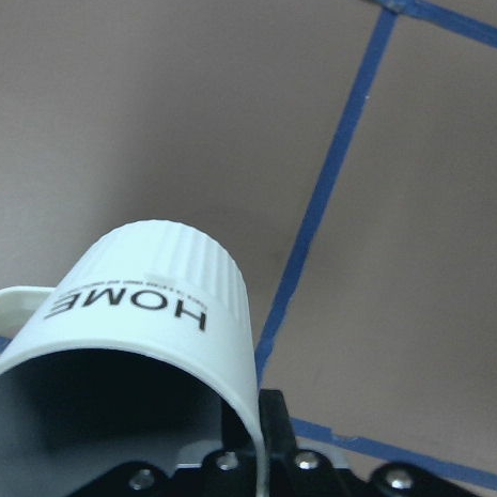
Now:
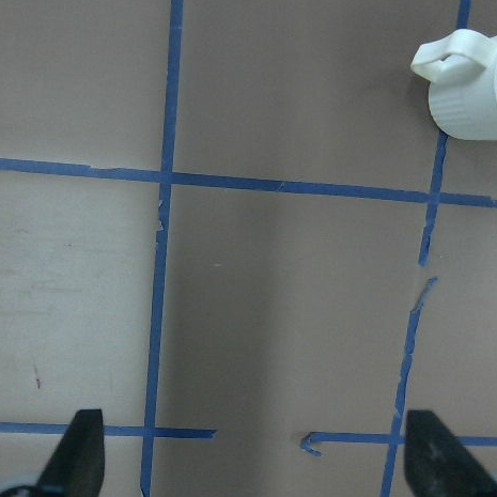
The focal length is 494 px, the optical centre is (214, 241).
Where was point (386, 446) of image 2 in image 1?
out of view
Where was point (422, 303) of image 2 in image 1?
out of view
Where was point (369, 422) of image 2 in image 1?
out of view
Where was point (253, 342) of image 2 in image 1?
out of view
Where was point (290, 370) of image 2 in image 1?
out of view
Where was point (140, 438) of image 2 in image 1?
out of view
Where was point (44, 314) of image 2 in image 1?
out of view
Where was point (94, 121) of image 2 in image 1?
out of view
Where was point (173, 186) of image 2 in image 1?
out of view
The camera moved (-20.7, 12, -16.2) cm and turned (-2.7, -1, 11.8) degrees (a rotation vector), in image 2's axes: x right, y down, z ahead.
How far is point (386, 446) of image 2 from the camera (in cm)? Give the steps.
Same point in image 1: out of view, so can't triangulate
Depth ≈ 48.7 cm
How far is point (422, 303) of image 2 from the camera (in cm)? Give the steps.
Same point in image 1: out of view, so can't triangulate
Depth ≈ 46.3 cm
